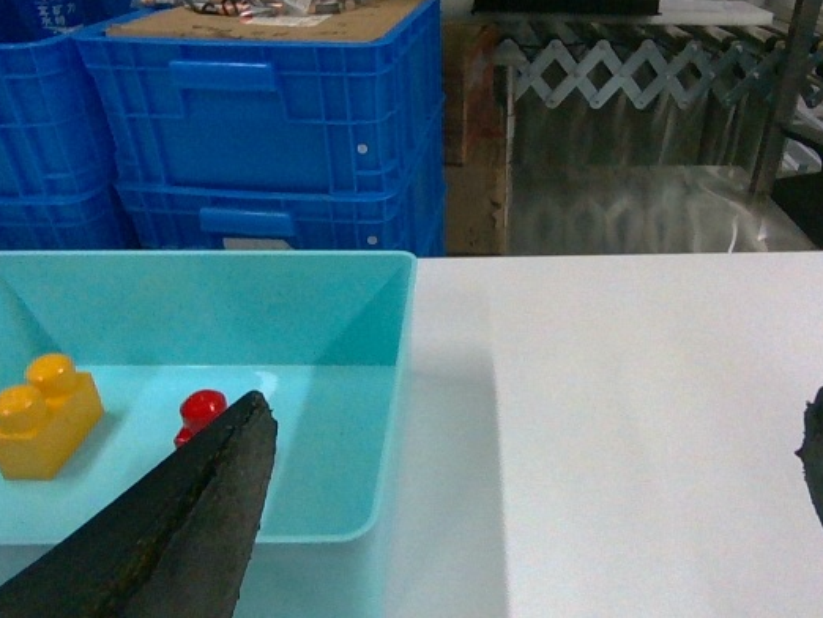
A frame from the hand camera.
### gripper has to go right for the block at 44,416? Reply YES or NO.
NO

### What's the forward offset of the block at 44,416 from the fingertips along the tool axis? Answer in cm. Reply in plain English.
That'd be 20.8 centimetres.

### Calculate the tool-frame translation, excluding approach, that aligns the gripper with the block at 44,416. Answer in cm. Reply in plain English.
Shift 27.8 centimetres to the left and 21.3 centimetres down.

